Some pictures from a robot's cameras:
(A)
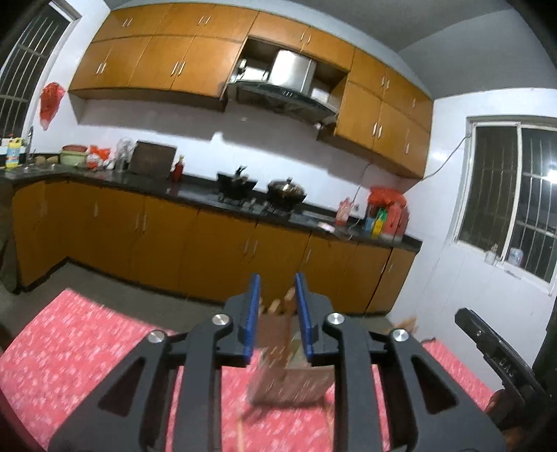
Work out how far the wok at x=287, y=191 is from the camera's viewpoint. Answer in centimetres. About 155 centimeters.
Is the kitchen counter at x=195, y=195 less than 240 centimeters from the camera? Yep.
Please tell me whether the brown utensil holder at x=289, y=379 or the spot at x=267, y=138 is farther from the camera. The spot at x=267, y=138.
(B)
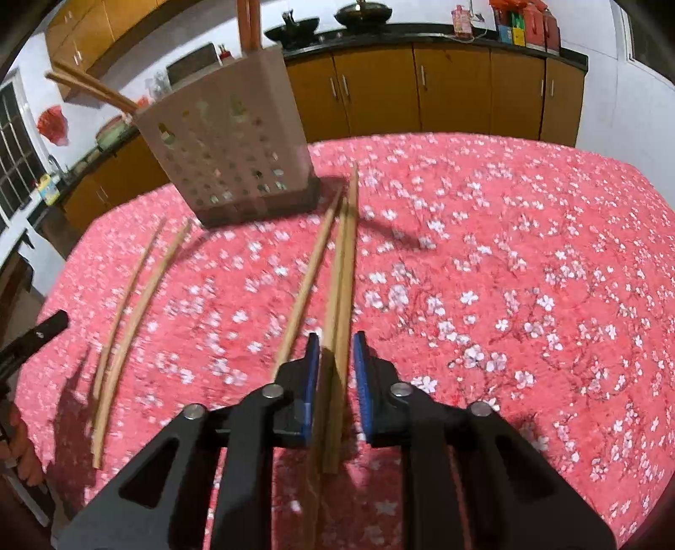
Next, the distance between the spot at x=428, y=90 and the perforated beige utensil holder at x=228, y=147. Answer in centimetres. About 125 centimeters.
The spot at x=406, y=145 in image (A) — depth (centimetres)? About 167 centimeters.
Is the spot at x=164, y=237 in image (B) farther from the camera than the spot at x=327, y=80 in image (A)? Nope.
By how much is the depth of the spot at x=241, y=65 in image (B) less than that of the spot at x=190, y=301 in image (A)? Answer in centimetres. 131 centimeters.
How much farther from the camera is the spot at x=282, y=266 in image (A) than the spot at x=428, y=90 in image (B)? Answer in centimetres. 49 centimeters.
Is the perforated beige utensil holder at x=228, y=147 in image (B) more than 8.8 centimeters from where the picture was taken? Yep.
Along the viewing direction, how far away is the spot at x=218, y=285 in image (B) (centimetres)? About 19 centimeters.
